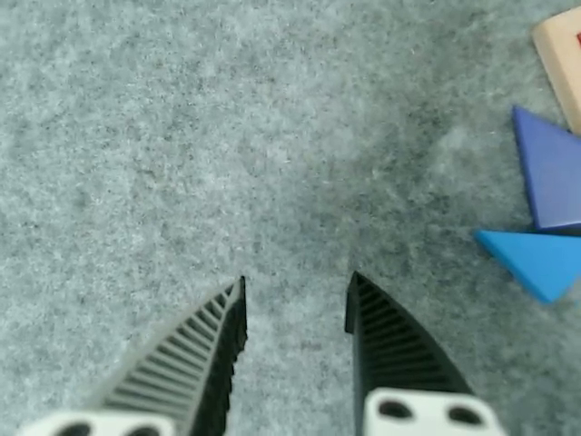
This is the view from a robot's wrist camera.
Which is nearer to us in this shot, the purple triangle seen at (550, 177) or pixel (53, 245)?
The purple triangle seen at (550, 177) is nearer.

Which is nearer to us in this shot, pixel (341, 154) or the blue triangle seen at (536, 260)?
The blue triangle seen at (536, 260) is nearer.

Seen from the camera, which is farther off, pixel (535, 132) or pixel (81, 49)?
Pixel (81, 49) is farther.

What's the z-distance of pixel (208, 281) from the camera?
That's 15.3 cm.

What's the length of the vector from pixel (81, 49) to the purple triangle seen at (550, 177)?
About 17.5 cm, straight-line.

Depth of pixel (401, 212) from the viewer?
Pixel (401, 212) sits about 14.6 cm away.

